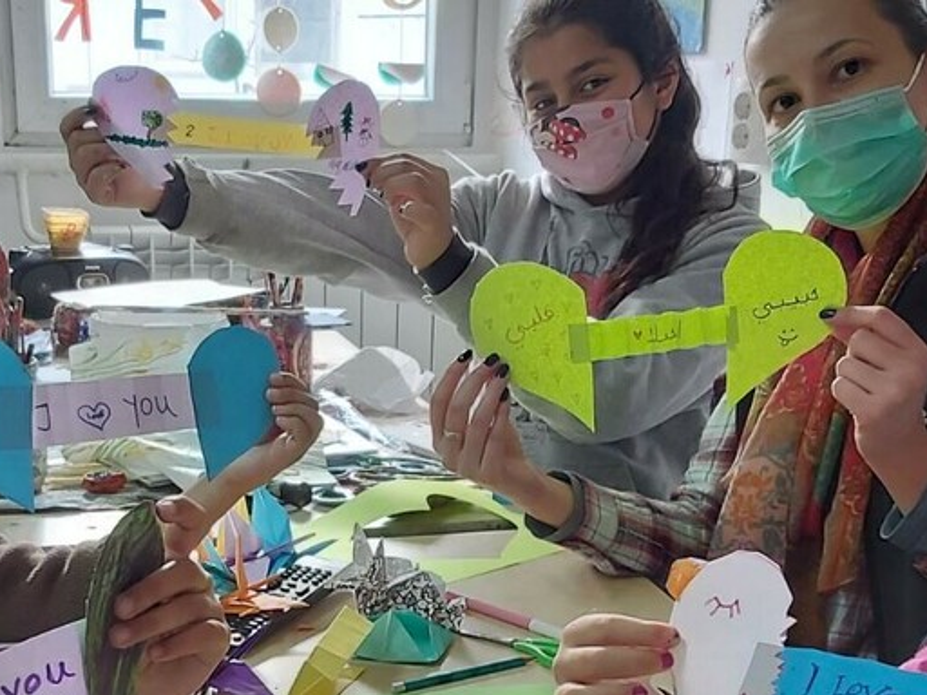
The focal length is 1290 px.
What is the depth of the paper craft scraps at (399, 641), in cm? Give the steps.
Endpoints: (366, 633), (453, 641)
Actual size ~ 8.6 cm
Apparent size = sqrt((453 - 366)**2 + (641 - 633)**2) = 87 px
Depth = focal length * actual size / apparent size = 1290 * 8.6 / 87 = 127.5 cm
